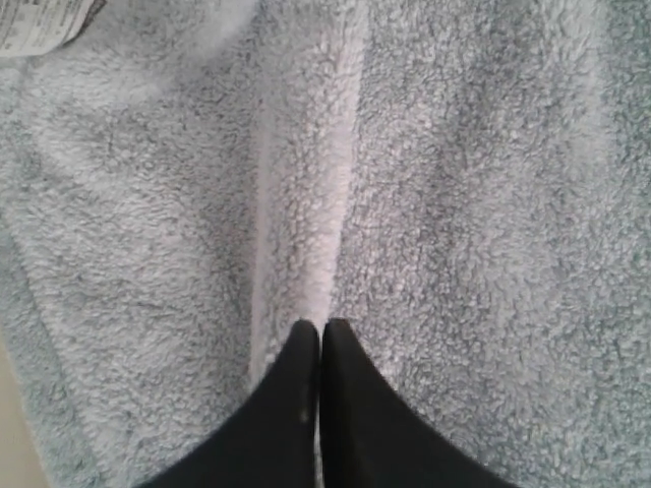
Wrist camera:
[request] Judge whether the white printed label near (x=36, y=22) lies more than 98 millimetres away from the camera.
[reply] Yes
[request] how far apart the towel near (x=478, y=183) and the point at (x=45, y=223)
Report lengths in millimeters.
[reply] 149
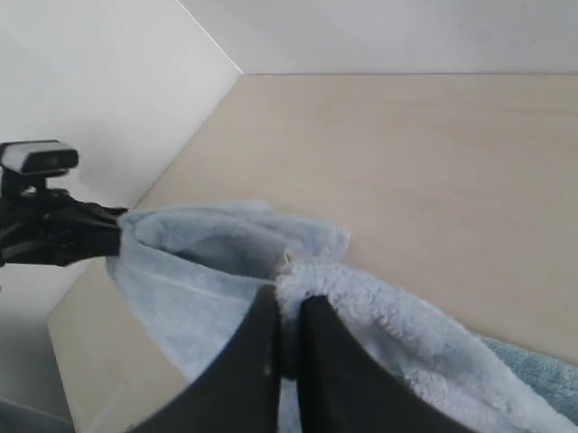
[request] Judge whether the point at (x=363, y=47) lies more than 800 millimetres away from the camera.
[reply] No
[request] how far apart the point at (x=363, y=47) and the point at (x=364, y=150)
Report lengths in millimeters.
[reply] 166
